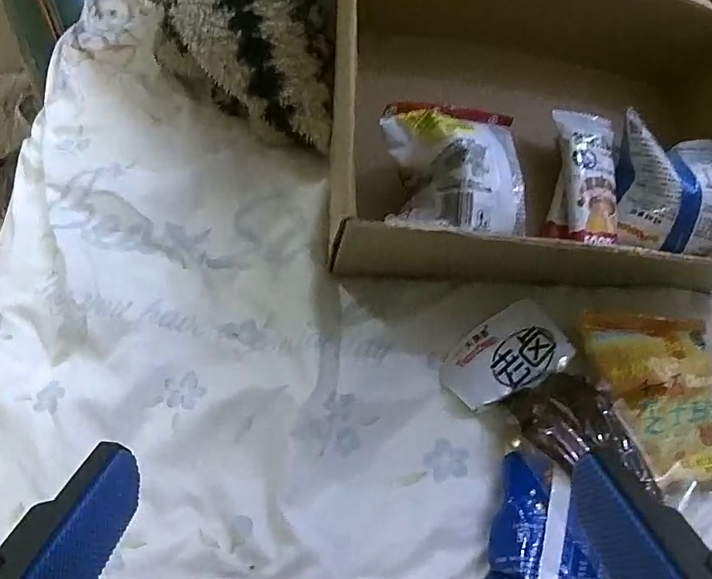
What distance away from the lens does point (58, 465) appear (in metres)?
0.210

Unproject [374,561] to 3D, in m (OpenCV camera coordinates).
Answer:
(0.008, 0.122, 0.206)

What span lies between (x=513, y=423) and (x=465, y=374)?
36 mm

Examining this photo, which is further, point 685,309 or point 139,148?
point 139,148

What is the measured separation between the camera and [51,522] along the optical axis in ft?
0.234

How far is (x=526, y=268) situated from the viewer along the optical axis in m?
0.247

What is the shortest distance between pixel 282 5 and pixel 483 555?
0.330m

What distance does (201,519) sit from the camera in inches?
8.22

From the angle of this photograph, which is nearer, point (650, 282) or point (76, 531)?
point (76, 531)

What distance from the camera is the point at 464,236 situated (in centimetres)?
20.0

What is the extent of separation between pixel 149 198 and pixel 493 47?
0.259 m

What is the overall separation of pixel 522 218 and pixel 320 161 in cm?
13.7

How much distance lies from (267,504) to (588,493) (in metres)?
0.159

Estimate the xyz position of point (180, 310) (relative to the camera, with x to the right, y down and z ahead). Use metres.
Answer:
(-0.093, 0.011, 0.260)

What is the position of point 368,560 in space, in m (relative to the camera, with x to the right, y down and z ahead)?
(0.006, 0.121, 0.206)

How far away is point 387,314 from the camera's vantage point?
271mm

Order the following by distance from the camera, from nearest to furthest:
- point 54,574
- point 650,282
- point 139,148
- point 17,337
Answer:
1. point 54,574
2. point 17,337
3. point 650,282
4. point 139,148

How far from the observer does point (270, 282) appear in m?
0.274

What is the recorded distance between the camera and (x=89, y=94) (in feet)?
1.164

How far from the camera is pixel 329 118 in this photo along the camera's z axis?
299 millimetres

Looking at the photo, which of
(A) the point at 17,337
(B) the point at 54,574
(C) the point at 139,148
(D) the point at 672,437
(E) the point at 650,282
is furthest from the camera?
(C) the point at 139,148

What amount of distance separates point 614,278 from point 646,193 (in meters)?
0.070

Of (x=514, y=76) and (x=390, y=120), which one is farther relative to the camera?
(x=514, y=76)
